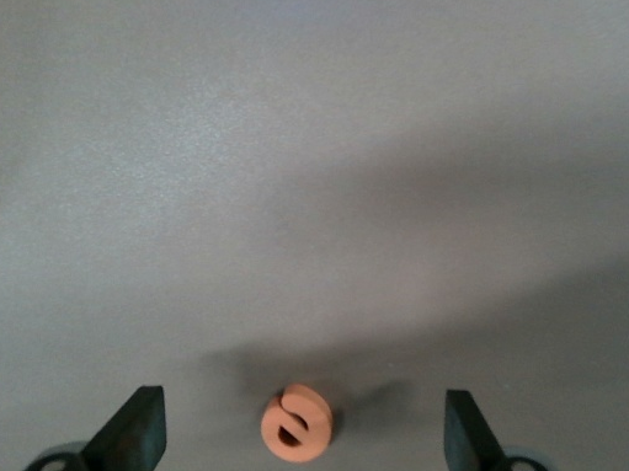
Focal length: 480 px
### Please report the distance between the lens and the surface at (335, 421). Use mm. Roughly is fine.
about 179 mm

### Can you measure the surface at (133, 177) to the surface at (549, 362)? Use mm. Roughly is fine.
about 163 mm

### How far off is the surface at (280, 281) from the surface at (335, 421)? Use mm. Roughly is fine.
about 57 mm

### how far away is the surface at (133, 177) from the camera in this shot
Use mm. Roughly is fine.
about 176 mm

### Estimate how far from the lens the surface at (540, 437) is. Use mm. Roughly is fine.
about 169 mm

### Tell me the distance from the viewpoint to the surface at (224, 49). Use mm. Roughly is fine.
about 164 mm

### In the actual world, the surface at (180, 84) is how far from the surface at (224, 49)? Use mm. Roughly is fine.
about 20 mm

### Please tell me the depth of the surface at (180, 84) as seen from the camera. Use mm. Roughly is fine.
about 168 mm

